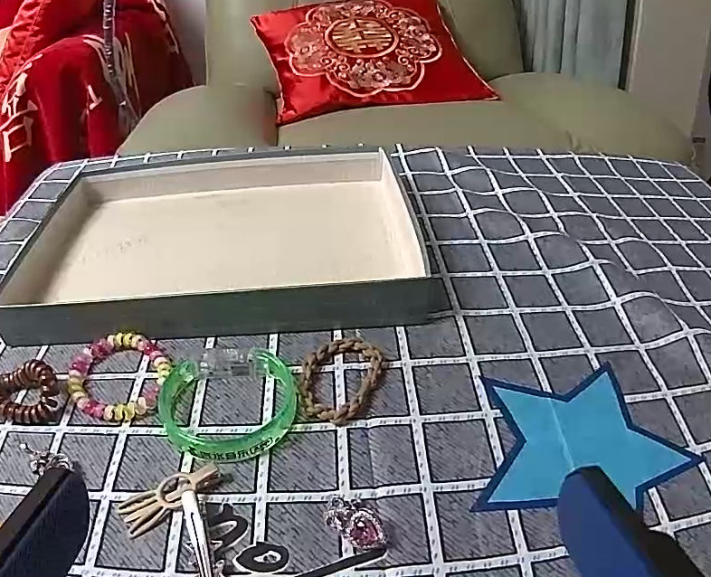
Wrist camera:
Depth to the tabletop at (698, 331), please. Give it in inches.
12.8 inches
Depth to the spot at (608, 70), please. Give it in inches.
45.9 inches
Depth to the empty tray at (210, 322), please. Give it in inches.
13.0 inches
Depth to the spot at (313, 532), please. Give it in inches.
9.1 inches
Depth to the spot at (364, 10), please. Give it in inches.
42.3 inches
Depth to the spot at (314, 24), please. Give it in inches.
41.5 inches
